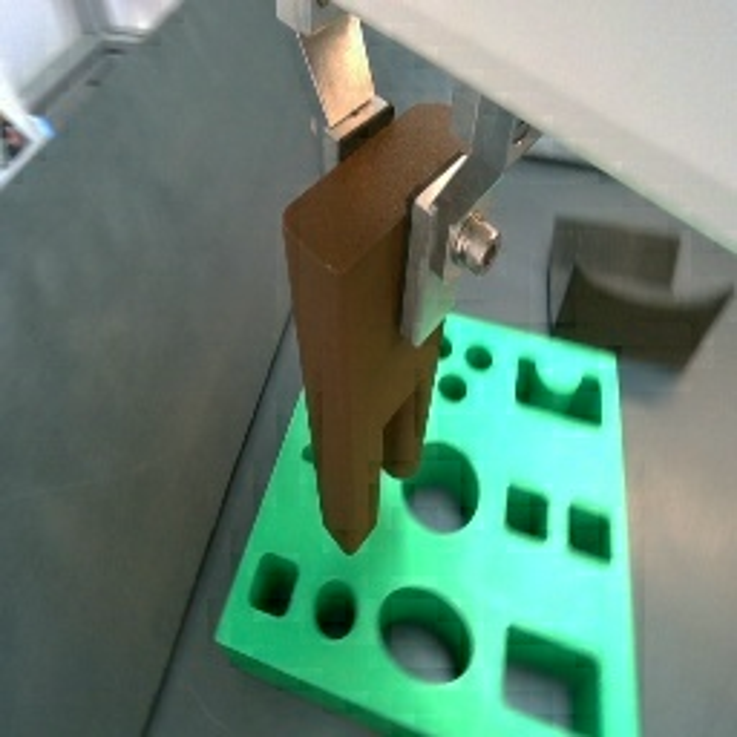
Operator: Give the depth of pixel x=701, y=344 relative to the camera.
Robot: 37.9 cm or so.
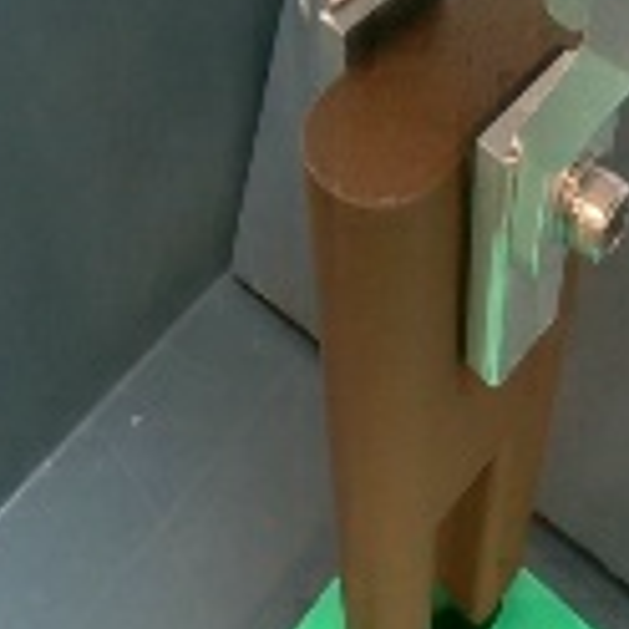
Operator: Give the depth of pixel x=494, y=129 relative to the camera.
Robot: 11.3 cm or so.
